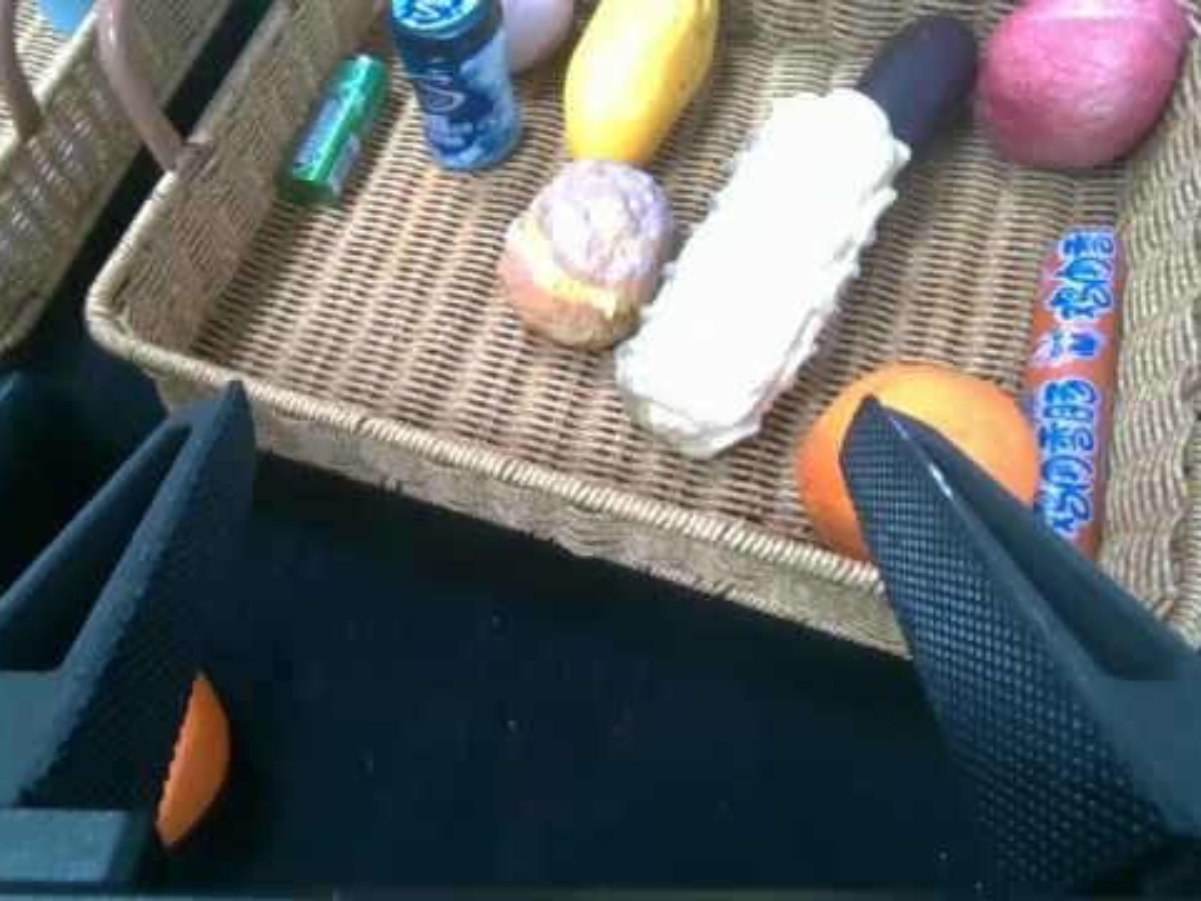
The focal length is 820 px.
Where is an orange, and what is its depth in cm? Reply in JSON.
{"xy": [201, 759], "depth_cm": 28.6}
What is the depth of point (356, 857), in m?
0.295
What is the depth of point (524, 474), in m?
0.275
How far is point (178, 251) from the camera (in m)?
0.361
